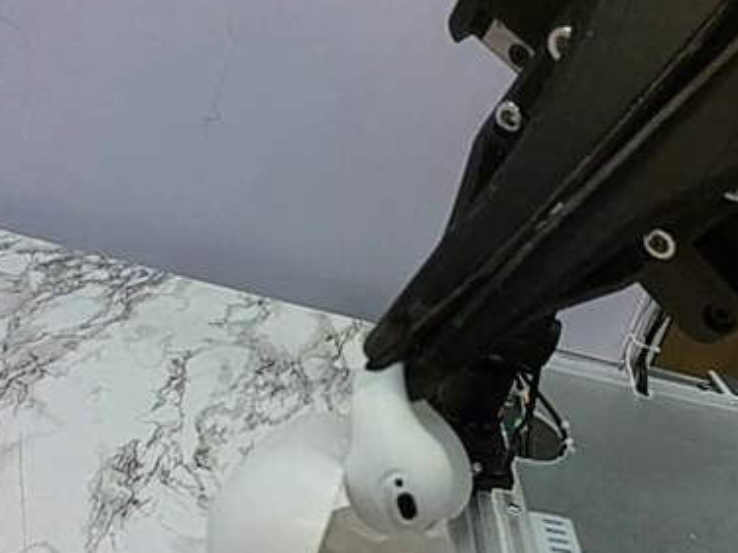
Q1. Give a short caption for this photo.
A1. Black gripper holding a white earbud

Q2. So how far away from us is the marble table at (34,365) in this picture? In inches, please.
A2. About 19.6 inches

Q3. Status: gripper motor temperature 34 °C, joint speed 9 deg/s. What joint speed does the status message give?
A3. 9 deg/s

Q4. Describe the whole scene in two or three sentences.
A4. Black gripper jaws reach in from the upper right and hold a white, earbud-shaped object by its stem. Beside it is a smooth white rounded object, on or above a white surface with dark marble veining. A plain pale wall is behind, with some wiring and a grey surface on the right.

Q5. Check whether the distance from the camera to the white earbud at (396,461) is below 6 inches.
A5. Yes

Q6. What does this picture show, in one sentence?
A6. A black robotic gripper is holding a white earbud-shaped object near a white marble-patterned surface.

